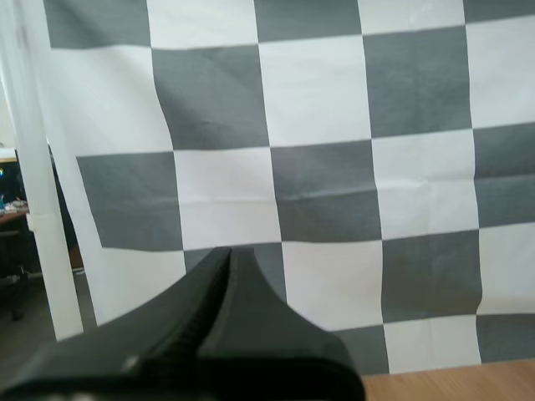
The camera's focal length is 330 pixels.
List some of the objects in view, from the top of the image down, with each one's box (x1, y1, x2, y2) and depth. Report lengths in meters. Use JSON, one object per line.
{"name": "checkered fabric banner", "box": [44, 0, 535, 374], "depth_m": 0.490}
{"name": "white plastic pole", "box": [0, 0, 83, 339], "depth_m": 0.447}

